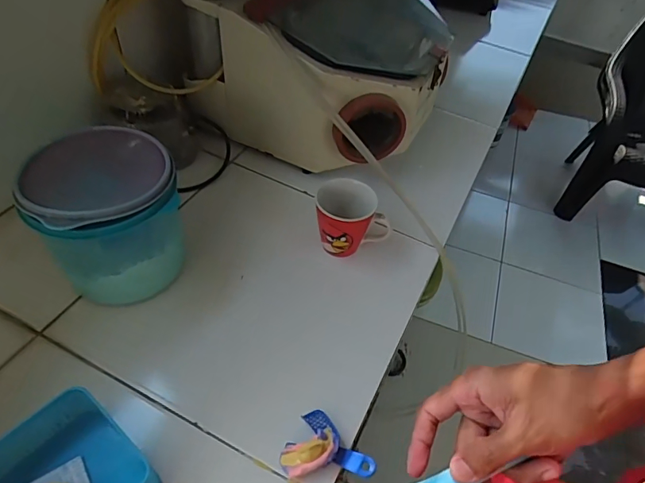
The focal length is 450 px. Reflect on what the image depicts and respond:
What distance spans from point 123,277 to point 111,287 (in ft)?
0.07

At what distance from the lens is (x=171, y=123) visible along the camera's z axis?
0.74m

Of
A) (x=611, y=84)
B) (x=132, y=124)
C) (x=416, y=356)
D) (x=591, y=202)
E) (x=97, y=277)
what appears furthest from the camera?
(x=591, y=202)

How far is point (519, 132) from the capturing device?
7.968 ft

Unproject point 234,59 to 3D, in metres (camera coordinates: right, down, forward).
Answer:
(-0.136, -0.282, 0.709)

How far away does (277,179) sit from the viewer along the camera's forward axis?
2.595ft

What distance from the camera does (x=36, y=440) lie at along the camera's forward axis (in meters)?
0.46

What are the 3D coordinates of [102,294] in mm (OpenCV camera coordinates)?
(-273, 66, 571)

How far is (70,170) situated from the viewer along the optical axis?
20.14 inches

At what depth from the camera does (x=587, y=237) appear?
198.9cm

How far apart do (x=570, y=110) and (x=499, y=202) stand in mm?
941

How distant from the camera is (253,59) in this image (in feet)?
2.25

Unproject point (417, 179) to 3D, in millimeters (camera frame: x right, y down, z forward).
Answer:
(181, -118, 852)

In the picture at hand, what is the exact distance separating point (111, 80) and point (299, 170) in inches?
12.84

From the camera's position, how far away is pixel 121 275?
553 millimetres

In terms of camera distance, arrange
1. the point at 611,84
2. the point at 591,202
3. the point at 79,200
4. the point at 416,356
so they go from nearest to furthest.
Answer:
the point at 79,200, the point at 416,356, the point at 611,84, the point at 591,202

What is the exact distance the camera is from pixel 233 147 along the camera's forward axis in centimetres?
82.1

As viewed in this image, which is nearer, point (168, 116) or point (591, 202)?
point (168, 116)

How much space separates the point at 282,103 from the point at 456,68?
93.2 cm

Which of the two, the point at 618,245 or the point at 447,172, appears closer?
the point at 447,172

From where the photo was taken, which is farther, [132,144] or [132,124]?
[132,124]

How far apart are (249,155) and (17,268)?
38.9 cm

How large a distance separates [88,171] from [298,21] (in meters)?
0.38
